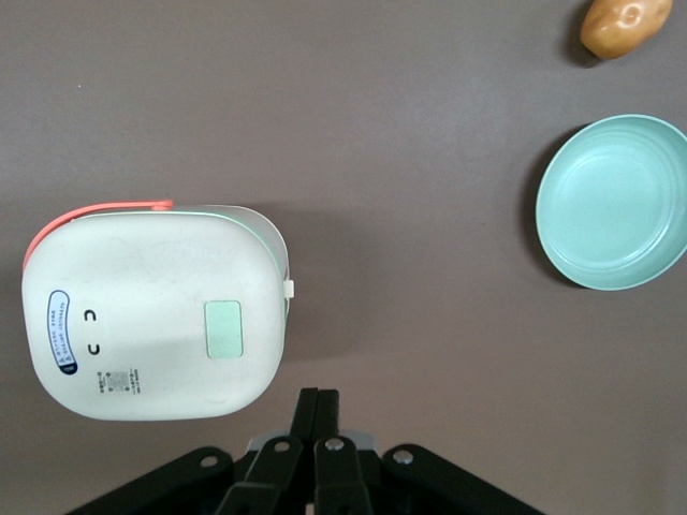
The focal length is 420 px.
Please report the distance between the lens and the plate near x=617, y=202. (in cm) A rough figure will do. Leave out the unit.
48
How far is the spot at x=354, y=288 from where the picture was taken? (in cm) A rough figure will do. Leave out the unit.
49
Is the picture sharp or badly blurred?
Fairly sharp
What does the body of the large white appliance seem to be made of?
Plastic
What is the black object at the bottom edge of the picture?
A robot gripper
